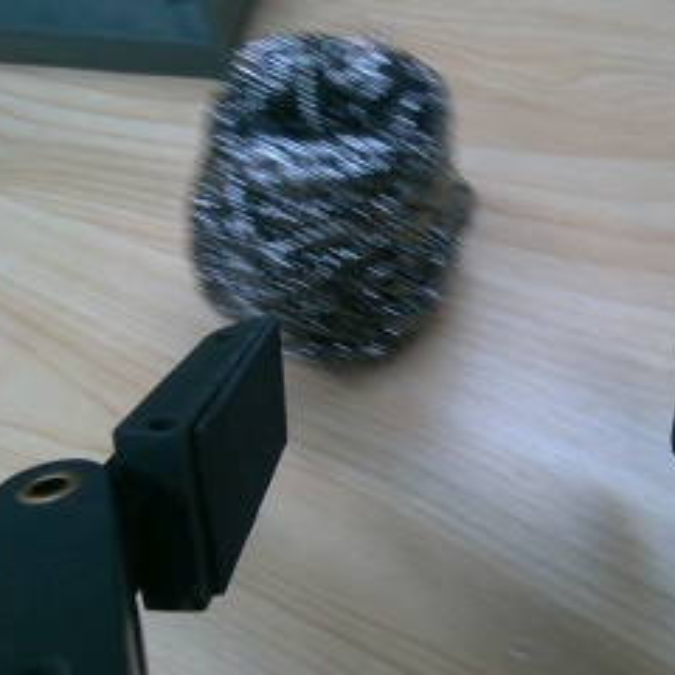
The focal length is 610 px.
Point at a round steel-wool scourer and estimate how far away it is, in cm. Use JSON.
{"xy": [333, 195], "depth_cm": 10.5}
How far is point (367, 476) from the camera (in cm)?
13.0
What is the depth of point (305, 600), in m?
0.12
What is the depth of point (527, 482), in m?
0.13
